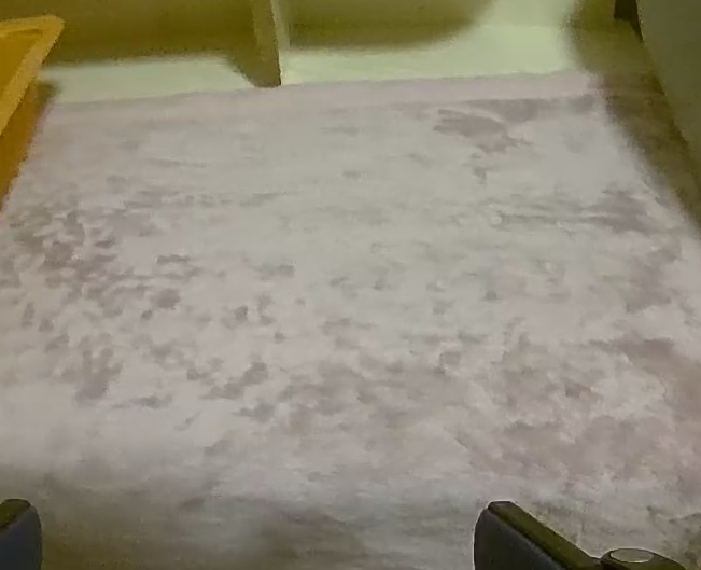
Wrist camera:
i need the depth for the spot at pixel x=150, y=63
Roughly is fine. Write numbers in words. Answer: Fifty centimetres.
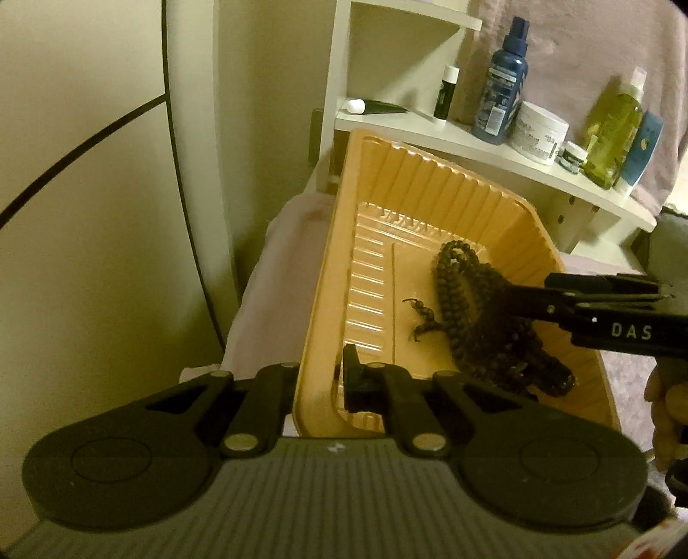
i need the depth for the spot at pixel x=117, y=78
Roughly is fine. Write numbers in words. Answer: Twenty-two centimetres.
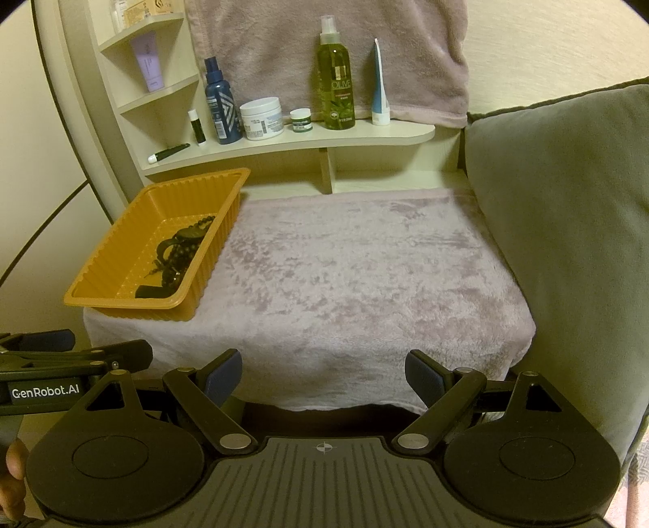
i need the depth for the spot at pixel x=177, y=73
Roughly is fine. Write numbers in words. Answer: Forty centimetres.
